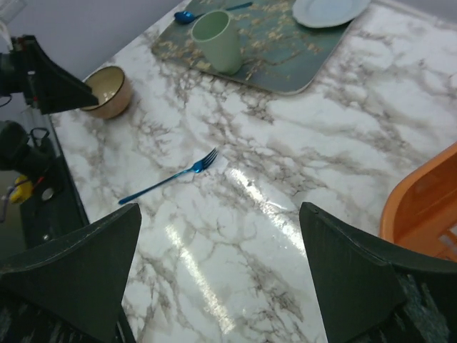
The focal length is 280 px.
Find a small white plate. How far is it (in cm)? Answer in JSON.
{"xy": [313, 13], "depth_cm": 57.5}
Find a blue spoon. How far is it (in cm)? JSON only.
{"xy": [184, 17], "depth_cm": 72.1}
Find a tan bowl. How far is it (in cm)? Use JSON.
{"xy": [110, 85], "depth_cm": 66.0}
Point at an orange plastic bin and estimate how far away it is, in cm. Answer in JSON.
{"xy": [419, 214], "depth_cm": 29.9}
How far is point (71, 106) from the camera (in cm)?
44.1
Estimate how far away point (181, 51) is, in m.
0.684
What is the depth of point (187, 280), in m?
0.415
